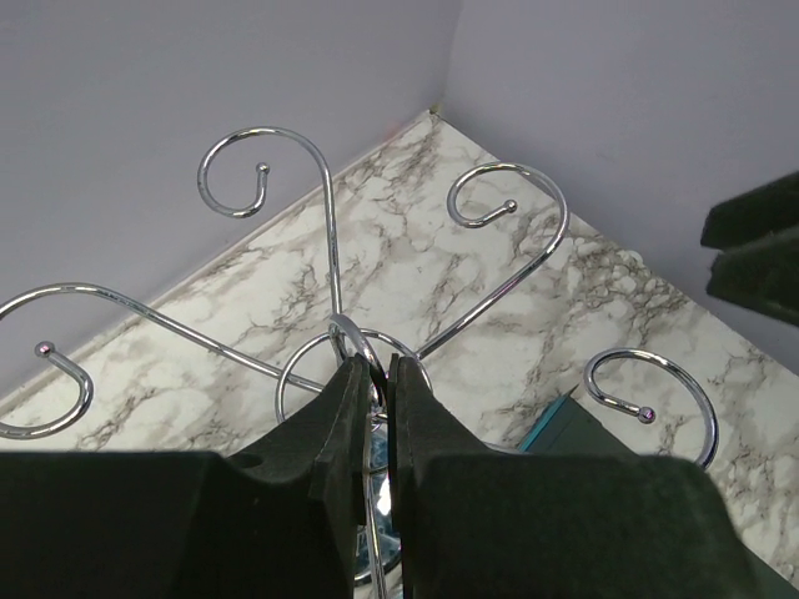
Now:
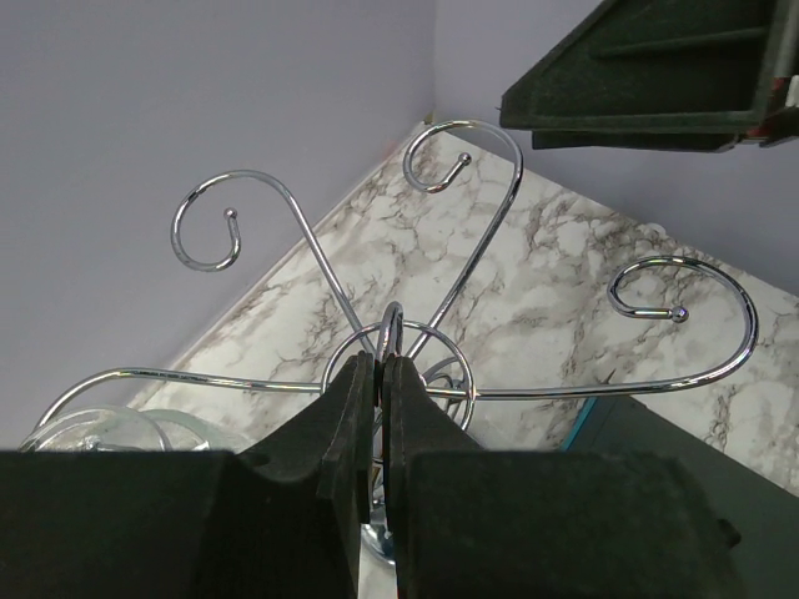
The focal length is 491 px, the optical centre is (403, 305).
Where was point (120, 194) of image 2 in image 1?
[115, 125]
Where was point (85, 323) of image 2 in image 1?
[54, 254]
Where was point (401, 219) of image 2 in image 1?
[393, 203]
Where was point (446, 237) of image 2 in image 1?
[435, 230]
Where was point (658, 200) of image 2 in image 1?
[642, 229]
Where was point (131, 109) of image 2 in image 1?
[143, 39]
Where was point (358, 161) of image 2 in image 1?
[360, 138]
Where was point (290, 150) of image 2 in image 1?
[295, 114]
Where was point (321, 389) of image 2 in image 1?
[289, 360]
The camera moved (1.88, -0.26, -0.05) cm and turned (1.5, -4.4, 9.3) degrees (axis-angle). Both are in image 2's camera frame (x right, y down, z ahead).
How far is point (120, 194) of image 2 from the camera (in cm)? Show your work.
Same point in image 1: (115, 125)
Lens distortion: small
With the camera's turn undone = (115, 125) rotated by (-1.5, 4.4, -9.3) degrees = (143, 190)
Disparity in x = 143 - 120 = 23 px
Pixels from centre = 143 - 403 = -260 px
Depth = (focal length · move right - pixels from centre · move ahead) / disparity = (491 · 1.88 - (-260) · (-0.05)) / 23 = (923.08 - 13) / 23 = 910.08 / 23 = 39.6 cm
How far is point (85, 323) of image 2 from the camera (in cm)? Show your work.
Same point in image 1: (54, 254)
Lens distortion: small
With the camera's turn undone = (54, 254) rotated by (-1.5, 4.4, -9.3) degrees = (106, 320)
Disparity in x = 106 - 85 = 21 px
Pixels from centre = 106 - 403 = -297 px
Depth = (focal length · move right - pixels from centre · move ahead) / disparity = (491 · 1.88 - (-297) · (-0.05)) / 21 = (923.08 - 14.85) / 21 = 908.23 / 21 = 43.2 cm
